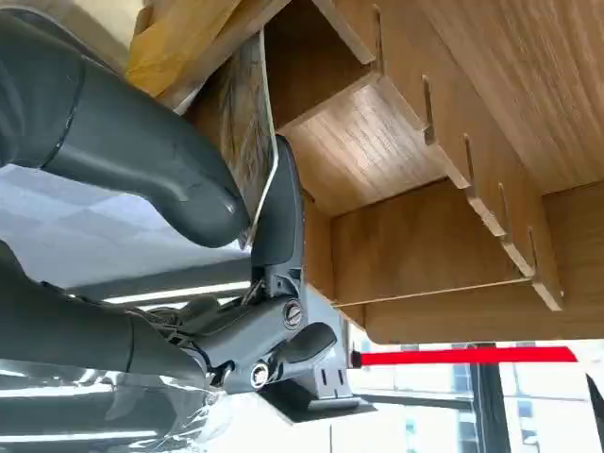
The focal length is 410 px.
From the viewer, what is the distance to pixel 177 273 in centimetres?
375.6

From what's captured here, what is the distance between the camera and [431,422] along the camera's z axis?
3.338 metres

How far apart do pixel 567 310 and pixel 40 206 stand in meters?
2.619

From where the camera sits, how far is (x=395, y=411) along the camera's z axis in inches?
137.32

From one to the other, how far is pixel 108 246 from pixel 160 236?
0.502 metres

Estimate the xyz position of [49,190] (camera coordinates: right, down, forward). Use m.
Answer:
(-1.354, -0.196, 2.066)

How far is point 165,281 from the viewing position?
381.9 cm

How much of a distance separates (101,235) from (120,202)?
63.7cm

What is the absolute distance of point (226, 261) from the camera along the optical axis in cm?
350.7

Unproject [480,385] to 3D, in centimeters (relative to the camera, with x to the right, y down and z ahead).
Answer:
(129.1, 115.6, 307.3)

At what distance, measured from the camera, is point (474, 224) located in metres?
0.210

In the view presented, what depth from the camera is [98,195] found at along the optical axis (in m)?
2.169

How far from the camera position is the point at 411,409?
11.255ft

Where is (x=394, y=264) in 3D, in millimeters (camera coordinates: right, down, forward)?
(50, 21, 228)

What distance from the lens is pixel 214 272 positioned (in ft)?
11.651
